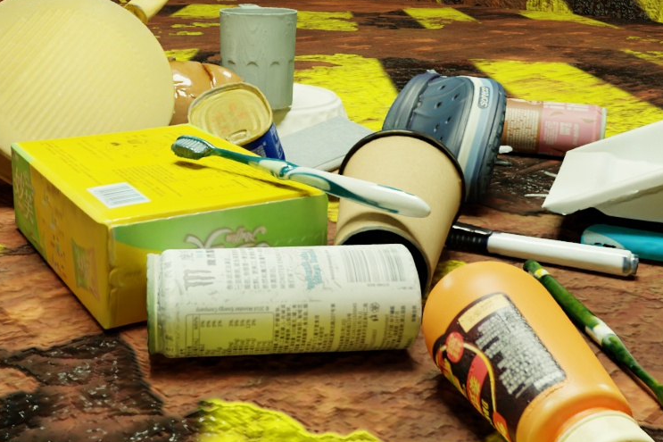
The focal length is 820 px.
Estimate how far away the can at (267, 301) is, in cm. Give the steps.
Edges: (147, 304), (420, 294)
Real span parallel to the image plane ≈ 15.1 cm
Span in the image = √((420 - 147)² + (304 - 294)²) = 273 px
Depth = focal length · real span / span in the image = 820 · 15.1 / 273 = 45.4 cm
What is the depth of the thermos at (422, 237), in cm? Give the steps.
Edges: (374, 133), (425, 295)
Real span parallel to the image plane ≈ 11.4 cm
Span in the image = √((425 - 374)² + (295 - 133)²) = 170 px
Depth = focal length · real span / span in the image = 820 · 11.4 / 170 = 55.0 cm
